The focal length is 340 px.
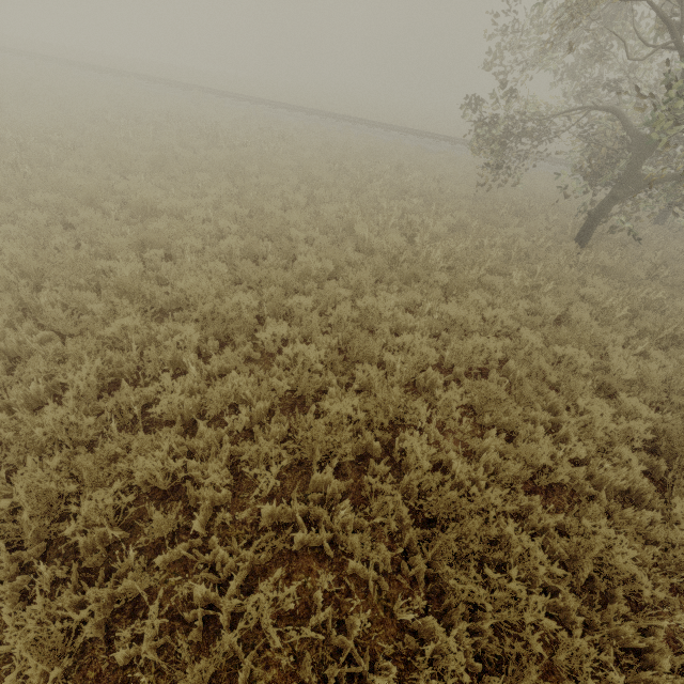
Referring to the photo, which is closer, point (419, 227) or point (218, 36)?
point (419, 227)

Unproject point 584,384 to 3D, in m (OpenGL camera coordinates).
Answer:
(3.98, -0.69, -5.62)

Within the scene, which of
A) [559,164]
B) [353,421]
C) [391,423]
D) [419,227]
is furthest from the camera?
[559,164]

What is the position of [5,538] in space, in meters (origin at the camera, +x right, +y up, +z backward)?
(-3.05, -1.78, -3.10)

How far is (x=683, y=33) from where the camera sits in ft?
23.4

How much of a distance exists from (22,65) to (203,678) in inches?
1299

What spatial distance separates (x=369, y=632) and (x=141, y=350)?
4.82 metres

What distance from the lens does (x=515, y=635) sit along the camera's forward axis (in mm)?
3359

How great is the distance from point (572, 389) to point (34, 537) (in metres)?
7.27

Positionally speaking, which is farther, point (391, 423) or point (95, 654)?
point (391, 423)

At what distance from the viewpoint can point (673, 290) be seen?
9.51 metres

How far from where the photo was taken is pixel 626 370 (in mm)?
6051

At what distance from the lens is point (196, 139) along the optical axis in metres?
14.1

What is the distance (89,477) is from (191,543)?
1219 millimetres

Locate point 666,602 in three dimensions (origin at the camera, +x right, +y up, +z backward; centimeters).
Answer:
(356, -286, -375)

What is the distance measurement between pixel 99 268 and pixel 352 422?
5.40 meters

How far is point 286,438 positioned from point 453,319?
4.09 m

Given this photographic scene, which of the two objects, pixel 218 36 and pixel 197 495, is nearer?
pixel 197 495

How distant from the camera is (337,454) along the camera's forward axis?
4.46 meters

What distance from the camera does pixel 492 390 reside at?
5117 millimetres

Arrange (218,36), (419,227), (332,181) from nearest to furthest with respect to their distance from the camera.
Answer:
(419,227)
(332,181)
(218,36)
